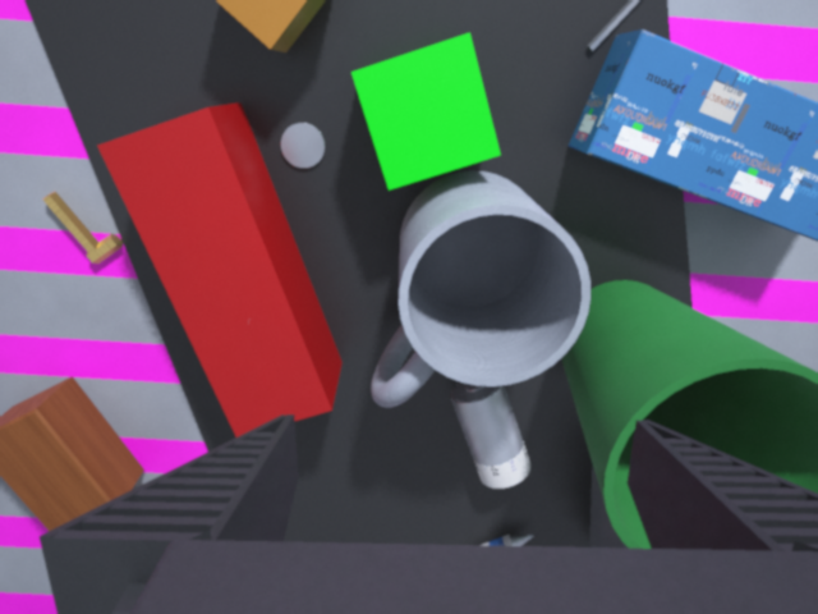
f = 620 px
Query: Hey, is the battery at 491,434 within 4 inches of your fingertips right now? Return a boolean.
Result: false
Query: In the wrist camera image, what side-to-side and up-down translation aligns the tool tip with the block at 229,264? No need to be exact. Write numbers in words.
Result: three inches to the left, zero inches up
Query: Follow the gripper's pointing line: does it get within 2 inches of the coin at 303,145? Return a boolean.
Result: false
